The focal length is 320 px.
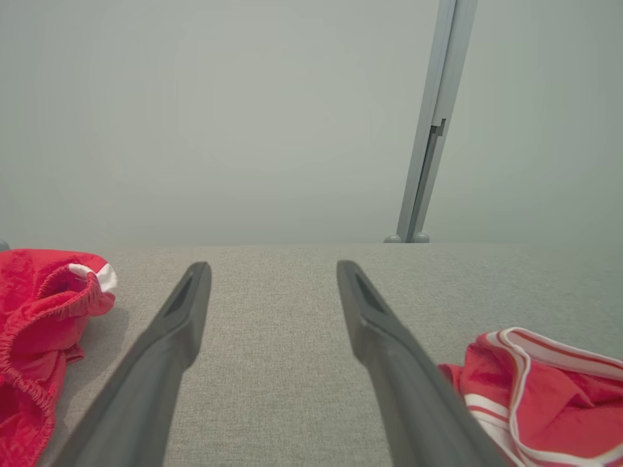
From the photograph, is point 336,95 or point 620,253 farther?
point 336,95

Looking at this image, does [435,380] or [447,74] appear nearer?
[435,380]

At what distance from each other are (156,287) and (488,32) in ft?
2.345

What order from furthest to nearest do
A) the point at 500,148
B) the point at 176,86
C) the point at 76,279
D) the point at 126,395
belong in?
the point at 500,148 → the point at 176,86 → the point at 76,279 → the point at 126,395

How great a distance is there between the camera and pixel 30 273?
0.234 m

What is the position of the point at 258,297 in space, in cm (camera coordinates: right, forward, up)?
(-5.5, 32.7, -6.7)

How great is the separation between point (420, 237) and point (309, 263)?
0.468 m

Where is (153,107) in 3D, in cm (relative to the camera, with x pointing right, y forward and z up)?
(-30.4, 59.6, 24.5)

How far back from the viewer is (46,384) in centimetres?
18.8

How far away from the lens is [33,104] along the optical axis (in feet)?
1.844

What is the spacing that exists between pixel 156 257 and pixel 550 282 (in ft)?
1.576

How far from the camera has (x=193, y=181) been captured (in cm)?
66.9

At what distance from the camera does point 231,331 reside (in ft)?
0.916

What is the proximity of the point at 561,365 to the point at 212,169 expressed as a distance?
0.623 meters

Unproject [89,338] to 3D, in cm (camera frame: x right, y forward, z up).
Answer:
(-19.9, 26.1, -9.4)

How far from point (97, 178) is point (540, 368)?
77.1 centimetres

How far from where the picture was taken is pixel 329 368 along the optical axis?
0.248m

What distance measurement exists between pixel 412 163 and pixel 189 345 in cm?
70.1

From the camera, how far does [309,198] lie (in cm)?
71.5

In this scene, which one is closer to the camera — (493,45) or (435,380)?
(435,380)

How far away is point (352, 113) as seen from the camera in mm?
647

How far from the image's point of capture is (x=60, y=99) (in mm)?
567

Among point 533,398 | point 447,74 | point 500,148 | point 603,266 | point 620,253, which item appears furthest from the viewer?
point 500,148
